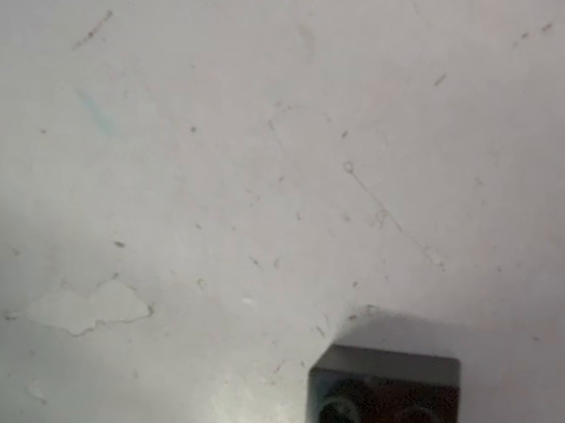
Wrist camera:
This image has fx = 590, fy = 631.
**Which one's further back, the spot at column 375, row 5 or the spot at column 37, row 285? Tell me briefly.**
The spot at column 37, row 285, I'd say.

**Which one's further back, the spot at column 541, row 168 or the spot at column 220, row 333? Tell me briefly.**
The spot at column 220, row 333, I'd say.

**distance from camera to the spot at column 431, row 355 in mm? Tell me briefly.**
Approximately 132 millimeters.

**What is the depth value of the spot at column 246, row 129 in mm? Tell me briefly.**
That's 143 millimeters.

**The spot at column 497, row 388 is how far from the camera in mm? Tell me briefly.**
128 millimeters from the camera.

